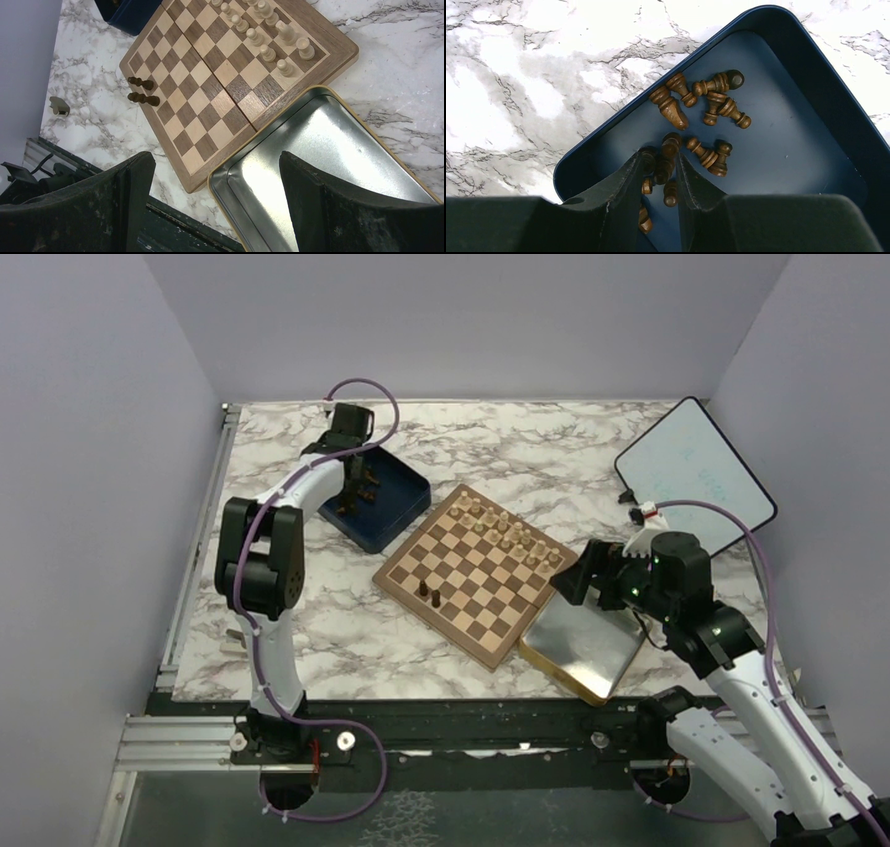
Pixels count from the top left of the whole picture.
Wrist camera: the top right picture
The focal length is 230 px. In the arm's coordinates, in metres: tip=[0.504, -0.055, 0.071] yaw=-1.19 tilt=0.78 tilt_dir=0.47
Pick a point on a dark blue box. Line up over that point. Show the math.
Dark blue box: at (812, 69)
Going straight down, the gripper lands at: (662, 151)
Error right in the picture ≈ 0.097 m
Error up in the picture ≈ 0.057 m
Picture right, in the arm's axes = (cos(yaw), sin(yaw)) = (cos(-1.19), sin(-1.19)) = (0.372, -0.928)
Picture up, in the arm's axes = (-sin(yaw), cos(yaw)) = (0.928, 0.372)
Move = error right × picture right + error up × picture up = 0.097 × (0.372, -0.928) + 0.057 × (0.928, 0.372) = (0.089, -0.069) m
Target = tip + move = (0.504, -0.055) + (0.089, -0.069) = (0.593, -0.124) m
Length of the move = √(0.089² + (-0.069)²) = 0.113 m
Lined up already (within 0.02 m)? 0.113 ≥ 0.02, so no
